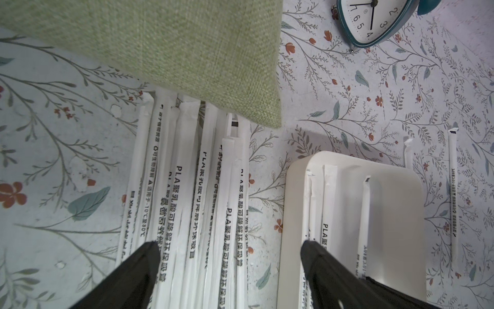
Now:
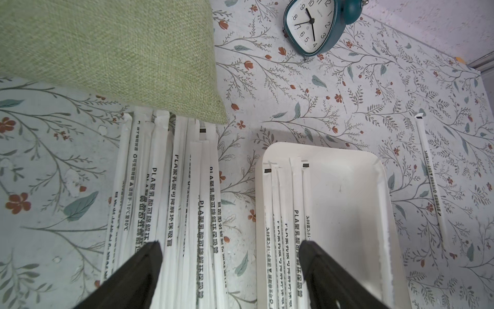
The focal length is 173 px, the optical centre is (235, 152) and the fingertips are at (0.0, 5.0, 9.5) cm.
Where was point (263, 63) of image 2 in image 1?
[306, 49]
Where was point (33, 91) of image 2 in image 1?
[26, 49]
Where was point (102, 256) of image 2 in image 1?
[114, 263]
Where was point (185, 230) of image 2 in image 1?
[209, 239]
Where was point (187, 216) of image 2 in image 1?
[213, 224]
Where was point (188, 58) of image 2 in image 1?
[257, 37]
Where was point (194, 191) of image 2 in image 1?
[222, 197]
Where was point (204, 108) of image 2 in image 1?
[261, 107]
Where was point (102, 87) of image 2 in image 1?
[131, 63]
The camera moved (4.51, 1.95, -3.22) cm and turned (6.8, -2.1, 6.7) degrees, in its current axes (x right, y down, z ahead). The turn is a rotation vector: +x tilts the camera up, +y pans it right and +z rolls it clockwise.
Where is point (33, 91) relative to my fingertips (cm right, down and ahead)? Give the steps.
In image 1: (26, 49)
Lens distortion: small, but non-square pixels can throw off triangulation
Depth by eye ≈ 18.3 cm
Right of the camera ≈ -21.4 cm
Down from the camera ≈ -6.1 cm
From the fingertips = (right, down, depth) - fingertips = (-21.4, -6.1, 18.3) - (0.0, 5.0, 9.5) = (-21.4, -11.1, 8.8) cm
Between the fingers? no
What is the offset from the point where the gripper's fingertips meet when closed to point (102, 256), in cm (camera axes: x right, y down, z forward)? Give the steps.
In image 1: (114, 263)
Lens distortion: small
With the camera's turn undone = (114, 263) rotated by (-6.8, 2.1, -6.7) degrees = (128, 306)
Parallax in y = 306 - 256 = 50 px
Pixels from centre = 306 - 152 = 154 px
Depth = (focal length · move down - pixels from centre · move ahead) / parallax = (173 · 1.95 - 154 · (-3.22)) / 50 = (337.35 - (-495.88)) / 50 = 833.23 / 50 = 16.7 cm
Right of the camera ≈ -12.8 cm
Down from the camera ≈ 9.4 cm
From the fingertips = (right, down, depth) - fingertips = (-12.8, 9.4, 16.7) - (0.0, 5.0, 9.5) = (-12.8, 4.4, 7.2) cm
Between the fingers? no
